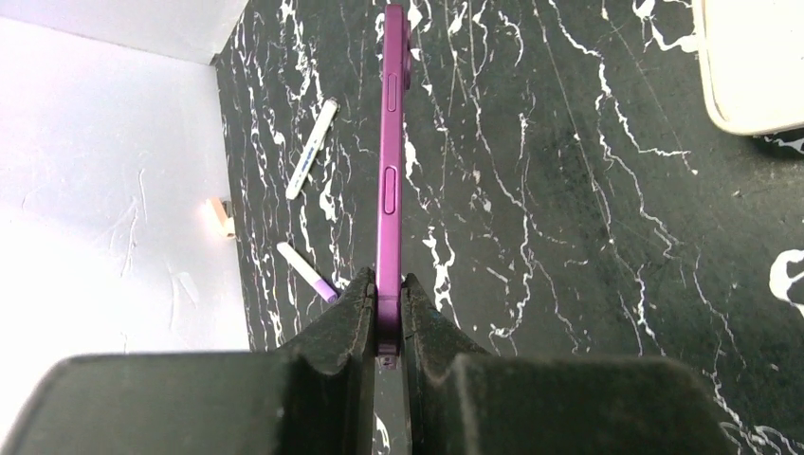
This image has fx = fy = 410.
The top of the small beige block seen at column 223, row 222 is 1.9 cm above the work surface.
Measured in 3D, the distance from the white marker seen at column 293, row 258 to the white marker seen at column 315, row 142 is 13.0 cm.
